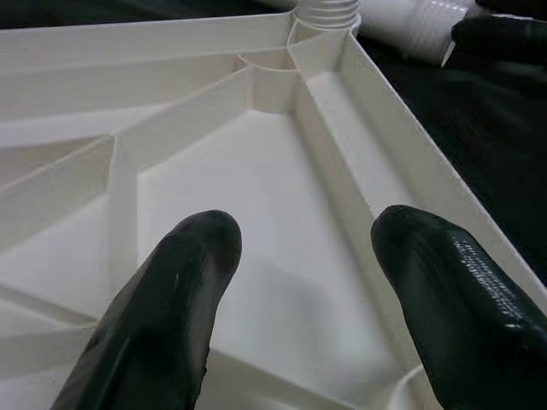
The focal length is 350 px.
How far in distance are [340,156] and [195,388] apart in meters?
0.139

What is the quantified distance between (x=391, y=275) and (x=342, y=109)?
0.526ft

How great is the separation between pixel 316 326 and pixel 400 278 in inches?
2.57

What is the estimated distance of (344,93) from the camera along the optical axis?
0.242 meters

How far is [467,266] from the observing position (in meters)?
0.064

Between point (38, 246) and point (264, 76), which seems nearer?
point (38, 246)

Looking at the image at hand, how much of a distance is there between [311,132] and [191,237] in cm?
15.6

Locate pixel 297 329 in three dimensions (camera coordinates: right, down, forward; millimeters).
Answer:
(8, 50, 139)

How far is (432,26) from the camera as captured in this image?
0.914 feet

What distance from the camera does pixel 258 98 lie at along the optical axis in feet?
0.780

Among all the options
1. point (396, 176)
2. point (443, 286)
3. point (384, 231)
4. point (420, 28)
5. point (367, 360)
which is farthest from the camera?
point (420, 28)

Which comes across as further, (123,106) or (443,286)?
(123,106)

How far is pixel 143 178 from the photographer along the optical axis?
195 mm

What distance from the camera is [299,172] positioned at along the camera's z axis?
20.5cm

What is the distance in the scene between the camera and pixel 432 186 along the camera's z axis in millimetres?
169

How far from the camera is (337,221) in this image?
18.0 cm

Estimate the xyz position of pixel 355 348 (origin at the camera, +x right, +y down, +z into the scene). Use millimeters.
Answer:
(30, 56, 134)

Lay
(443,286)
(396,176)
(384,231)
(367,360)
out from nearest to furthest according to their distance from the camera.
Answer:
1. (443,286)
2. (384,231)
3. (367,360)
4. (396,176)

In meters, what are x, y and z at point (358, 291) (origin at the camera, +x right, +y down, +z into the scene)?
(0.035, 0.038, 0.151)

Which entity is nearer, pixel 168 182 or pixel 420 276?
pixel 420 276

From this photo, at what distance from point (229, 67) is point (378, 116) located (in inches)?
4.16

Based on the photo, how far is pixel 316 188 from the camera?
0.197 m

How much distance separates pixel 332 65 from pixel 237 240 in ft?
0.653
